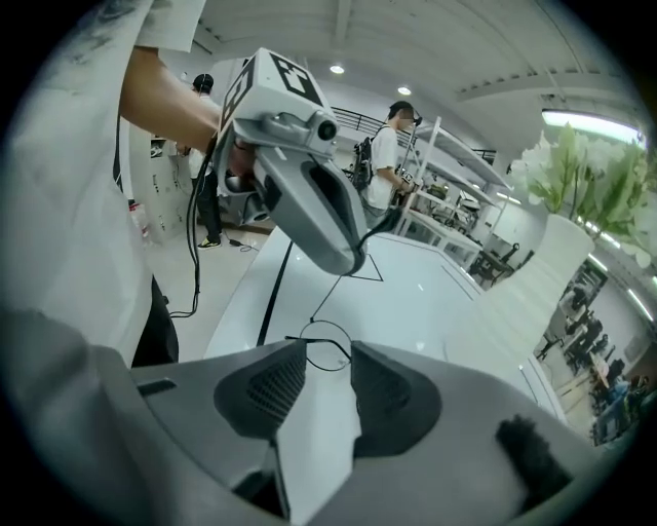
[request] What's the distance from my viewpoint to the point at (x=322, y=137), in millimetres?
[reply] 113 millimetres
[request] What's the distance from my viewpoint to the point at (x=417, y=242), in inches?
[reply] 20.9 inches
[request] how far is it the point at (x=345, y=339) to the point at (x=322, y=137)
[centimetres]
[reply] 20.2 centimetres
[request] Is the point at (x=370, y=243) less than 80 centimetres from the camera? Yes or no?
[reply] yes
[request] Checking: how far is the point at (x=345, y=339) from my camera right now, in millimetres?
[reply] 160 millimetres
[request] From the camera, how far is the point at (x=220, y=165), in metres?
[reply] 0.089 metres
